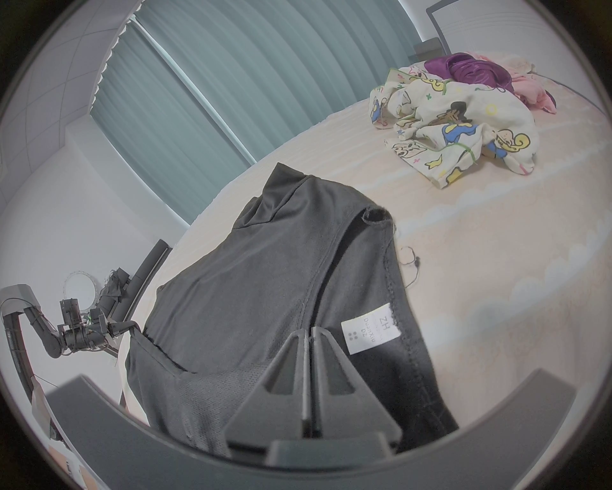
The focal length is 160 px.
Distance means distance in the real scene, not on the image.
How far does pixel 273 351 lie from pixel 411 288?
9.9cm

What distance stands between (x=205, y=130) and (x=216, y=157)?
29.9cm

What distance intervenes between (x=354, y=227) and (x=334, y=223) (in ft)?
0.078

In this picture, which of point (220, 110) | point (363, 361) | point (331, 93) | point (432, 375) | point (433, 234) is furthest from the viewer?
point (220, 110)

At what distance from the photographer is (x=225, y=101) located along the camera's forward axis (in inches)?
40.84

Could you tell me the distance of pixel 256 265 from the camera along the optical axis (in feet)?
0.588

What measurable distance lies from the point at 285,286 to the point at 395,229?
0.100m

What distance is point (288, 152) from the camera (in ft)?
2.105

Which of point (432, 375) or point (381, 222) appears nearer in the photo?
point (432, 375)

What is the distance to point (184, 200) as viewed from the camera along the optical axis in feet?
6.190

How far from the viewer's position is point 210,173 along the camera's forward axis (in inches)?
62.83

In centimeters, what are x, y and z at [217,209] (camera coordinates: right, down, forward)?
(-40.0, -16.4, 68.9)

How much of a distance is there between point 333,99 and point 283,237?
4.644ft

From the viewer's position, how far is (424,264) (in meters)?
0.088

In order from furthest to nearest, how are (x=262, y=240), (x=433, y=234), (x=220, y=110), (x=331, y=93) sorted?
(x=220, y=110) → (x=331, y=93) → (x=262, y=240) → (x=433, y=234)

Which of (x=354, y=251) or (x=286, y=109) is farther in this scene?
(x=286, y=109)

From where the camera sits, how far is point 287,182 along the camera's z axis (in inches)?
10.04

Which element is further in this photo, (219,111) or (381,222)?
(219,111)

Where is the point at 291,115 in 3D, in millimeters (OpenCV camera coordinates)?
(-118, -1060, 1133)

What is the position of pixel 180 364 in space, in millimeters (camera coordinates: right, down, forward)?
(-147, 139, 138)

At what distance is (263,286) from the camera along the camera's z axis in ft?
0.495

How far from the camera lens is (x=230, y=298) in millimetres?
166

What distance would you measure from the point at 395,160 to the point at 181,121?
78.52 inches
